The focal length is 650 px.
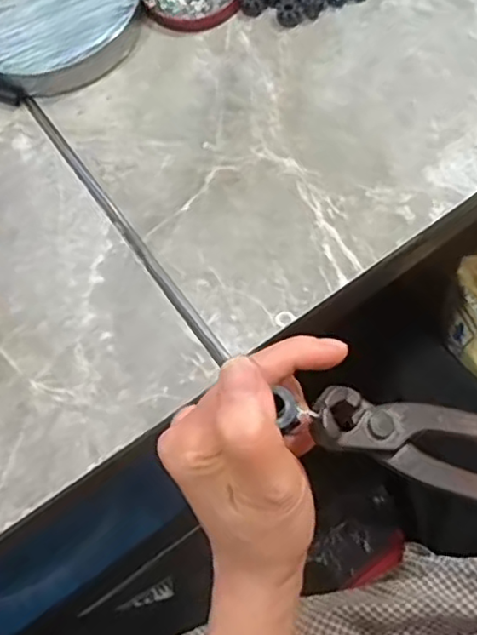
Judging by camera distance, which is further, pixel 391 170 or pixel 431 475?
pixel 391 170

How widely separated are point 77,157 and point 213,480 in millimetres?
304

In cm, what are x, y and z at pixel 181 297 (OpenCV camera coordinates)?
(-3.8, -1.3, 43.2)

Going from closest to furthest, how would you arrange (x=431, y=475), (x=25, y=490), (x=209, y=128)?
(x=431, y=475)
(x=25, y=490)
(x=209, y=128)

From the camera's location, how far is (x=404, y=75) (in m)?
0.487

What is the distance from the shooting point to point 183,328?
1.388 ft

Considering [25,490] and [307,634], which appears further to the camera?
[307,634]

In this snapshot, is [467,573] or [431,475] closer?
[431,475]

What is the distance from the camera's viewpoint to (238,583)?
0.927 feet

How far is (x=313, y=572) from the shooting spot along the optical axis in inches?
41.39

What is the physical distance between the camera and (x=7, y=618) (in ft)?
3.398

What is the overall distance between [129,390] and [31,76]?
0.256 metres

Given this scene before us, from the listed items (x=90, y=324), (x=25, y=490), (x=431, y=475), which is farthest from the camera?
(x=90, y=324)

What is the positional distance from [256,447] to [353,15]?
400 mm

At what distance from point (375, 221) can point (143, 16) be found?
0.820ft

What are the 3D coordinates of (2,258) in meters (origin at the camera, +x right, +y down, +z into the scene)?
(-0.160, -0.040, 0.450)

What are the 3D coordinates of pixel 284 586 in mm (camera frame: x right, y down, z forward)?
(21, 119, 281)

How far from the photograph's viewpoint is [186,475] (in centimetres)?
26.3

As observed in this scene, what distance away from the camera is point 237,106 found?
486 millimetres

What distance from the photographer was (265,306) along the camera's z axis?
423 mm

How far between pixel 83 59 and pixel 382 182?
0.244 meters

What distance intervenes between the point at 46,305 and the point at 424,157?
27.9 cm

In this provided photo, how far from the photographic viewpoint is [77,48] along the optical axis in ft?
1.646
